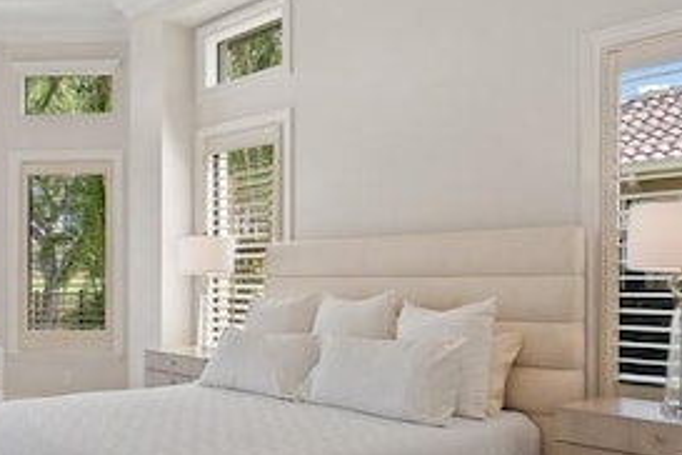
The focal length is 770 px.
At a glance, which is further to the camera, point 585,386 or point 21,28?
point 21,28

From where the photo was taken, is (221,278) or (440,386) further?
(221,278)

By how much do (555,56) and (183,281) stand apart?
3.32 metres

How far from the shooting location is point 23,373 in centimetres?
654

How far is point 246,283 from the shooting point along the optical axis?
18.5ft

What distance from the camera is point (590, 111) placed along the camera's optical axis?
3892 millimetres

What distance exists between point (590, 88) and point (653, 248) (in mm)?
1061

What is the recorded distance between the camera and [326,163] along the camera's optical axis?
200 inches

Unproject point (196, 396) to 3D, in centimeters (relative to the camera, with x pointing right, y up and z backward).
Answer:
(-74, -85, -376)

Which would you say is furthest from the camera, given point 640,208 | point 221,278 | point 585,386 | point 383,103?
point 221,278

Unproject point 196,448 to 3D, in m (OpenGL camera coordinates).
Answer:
(-0.51, -0.78, -2.60)

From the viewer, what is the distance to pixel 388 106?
4.76 meters

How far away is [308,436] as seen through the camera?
287cm

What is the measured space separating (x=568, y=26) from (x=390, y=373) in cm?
193

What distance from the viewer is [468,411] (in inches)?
137

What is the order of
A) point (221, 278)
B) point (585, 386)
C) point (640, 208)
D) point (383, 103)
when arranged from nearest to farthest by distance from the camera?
point (640, 208)
point (585, 386)
point (383, 103)
point (221, 278)

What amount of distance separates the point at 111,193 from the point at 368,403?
4.14 meters

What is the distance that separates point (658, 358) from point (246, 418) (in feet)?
6.19

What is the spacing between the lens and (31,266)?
6689 mm

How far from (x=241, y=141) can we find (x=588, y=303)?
2.85 meters

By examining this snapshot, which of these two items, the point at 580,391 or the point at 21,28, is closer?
the point at 580,391

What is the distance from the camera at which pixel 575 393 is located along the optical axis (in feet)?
12.0

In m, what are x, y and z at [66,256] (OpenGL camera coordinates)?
(-2.52, -0.26, -6.75)
